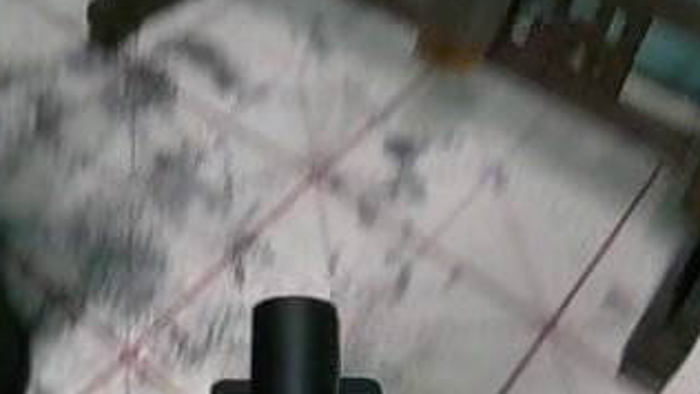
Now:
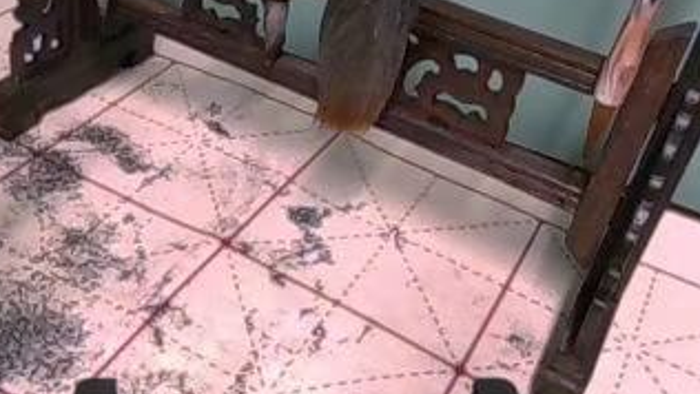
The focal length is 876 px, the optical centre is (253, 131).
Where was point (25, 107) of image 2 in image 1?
[123, 17]
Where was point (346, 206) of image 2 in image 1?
[446, 141]
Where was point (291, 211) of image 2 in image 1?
[388, 142]
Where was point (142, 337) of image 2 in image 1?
[224, 272]
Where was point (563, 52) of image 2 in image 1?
out of view
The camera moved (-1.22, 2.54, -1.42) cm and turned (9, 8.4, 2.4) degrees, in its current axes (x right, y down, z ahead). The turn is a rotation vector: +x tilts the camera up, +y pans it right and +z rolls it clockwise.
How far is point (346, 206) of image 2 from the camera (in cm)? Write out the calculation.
Match in image 1: (446, 141)
Lens distortion: small
Without the rotation = (446, 141) rotated by (-9, -8.4, -2.4) degrees = (319, 273)
Shift in y = 273 - 206 = 67 px
Pixels from centre = 273 - 131 = 142 px
Depth = (focal length * move down - pixels from centre * move ahead) / shift = (876 * 2.54 - 142 * (-1.42)) / 67 = (2225.04 - (-201.64)) / 67 = 2426.68 / 67 = 36.2 cm
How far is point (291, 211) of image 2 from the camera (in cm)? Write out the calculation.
Match in image 1: (388, 142)
Lens distortion: small
Without the rotation = (388, 142) rotated by (-9, -8.4, -2.4) degrees = (263, 277)
Shift in y = 277 - 211 = 66 px
Pixels from centre = 277 - 131 = 146 px
Depth = (focal length * move down - pixels from centre * move ahead) / shift = (876 * 2.54 - 146 * (-1.42)) / 66 = (2225.04 - (-207.32)) / 66 = 2432.36 / 66 = 36.9 cm
